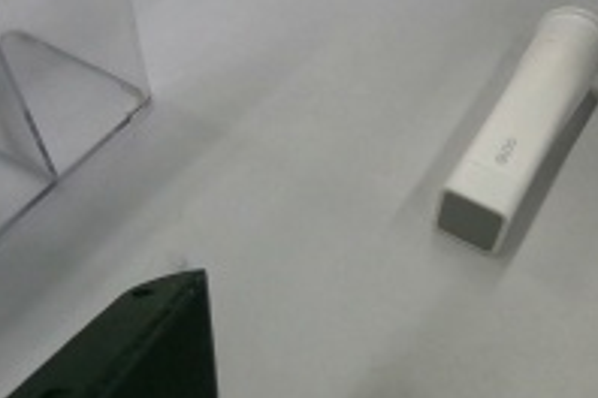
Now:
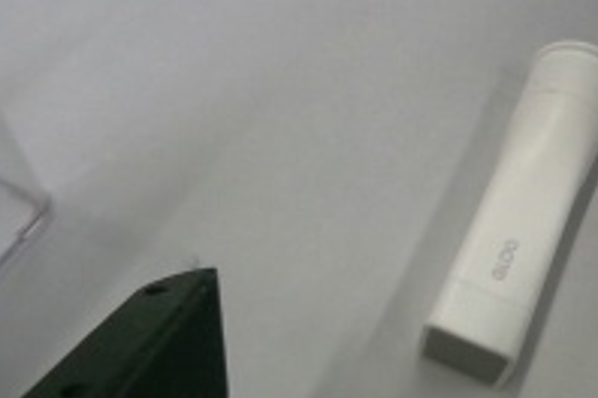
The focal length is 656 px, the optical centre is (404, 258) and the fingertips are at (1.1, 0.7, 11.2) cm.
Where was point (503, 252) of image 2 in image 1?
[505, 146]
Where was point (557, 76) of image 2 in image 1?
[557, 31]
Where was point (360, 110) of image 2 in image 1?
[399, 55]
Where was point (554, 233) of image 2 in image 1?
[546, 142]
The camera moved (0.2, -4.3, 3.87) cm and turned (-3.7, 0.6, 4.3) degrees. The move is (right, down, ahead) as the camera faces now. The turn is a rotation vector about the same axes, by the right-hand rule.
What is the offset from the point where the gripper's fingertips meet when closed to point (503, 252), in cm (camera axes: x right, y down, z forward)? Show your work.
In image 1: (505, 146)
Lens distortion: small
Without the rotation = (505, 146) rotated by (3.7, -0.6, -4.3) degrees = (489, 95)
Parallax in y = 95 - 252 = -157 px
Pixels from centre = 95 - 258 = -163 px
Depth = (focal length * move down - pixels from centre * move ahead) / parallax = (656 * (-4.3) - (-163) * 3.87) / (-157) = (-2820.8 - (-630.81)) / (-157) = -2189.99 / (-157) = 13.9 cm
Right of the camera = (x - centre x) * depth / focal length = (503 - 404) * 13.9 / 656 = 2.1 cm
Down from the camera = (y - centre y) * depth / focal length = (252 - 258) * 13.9 / 656 = -0.1 cm
From the fingertips = (right, down, depth) - fingertips = (2.1, -0.1, 13.9) - (1.1, 0.7, 11.2) = (1.0, -0.8, 2.7) cm
Between the fingers? no
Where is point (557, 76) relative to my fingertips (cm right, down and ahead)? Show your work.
In image 1: (557, 31)
Lens distortion: small
Without the rotation = (557, 31) rotated by (3.7, -0.6, -4.3) degrees = (534, -28)
Parallax in y = -28 - 76 = -104 px
Pixels from centre = -28 - 258 = -286 px
Depth = (focal length * move down - pixels from centre * move ahead) / parallax = (656 * (-4.3) - (-286) * 3.87) / (-104) = (-2820.8 - (-1106.82)) / (-104) = -1713.98 / (-104) = 16.5 cm
Right of the camera = (x - centre x) * depth / focal length = (557 - 404) * 16.5 / 656 = 3.8 cm
Down from the camera = (y - centre y) * depth / focal length = (76 - 258) * 16.5 / 656 = -4.6 cm
From the fingertips = (right, down, depth) - fingertips = (3.8, -4.6, 16.5) - (1.1, 0.7, 11.2) = (2.7, -5.3, 5.3) cm
Between the fingers? no
